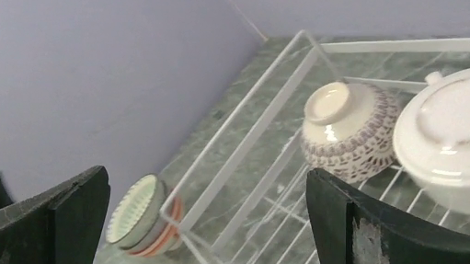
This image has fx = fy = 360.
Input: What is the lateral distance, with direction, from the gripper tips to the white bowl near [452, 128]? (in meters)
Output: The lateral shift required before the jaws line up with the white bowl near [452, 128] is 0.162 m right.
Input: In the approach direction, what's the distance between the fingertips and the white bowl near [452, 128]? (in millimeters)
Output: In the gripper's forward direction, the gap from the tips to the white bowl near [452, 128] measures 76 mm.
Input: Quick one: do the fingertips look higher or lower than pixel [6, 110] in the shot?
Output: In the shot, the fingertips appear lower than pixel [6, 110].
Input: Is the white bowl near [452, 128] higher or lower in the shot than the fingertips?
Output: The white bowl near [452, 128] is higher in the shot.
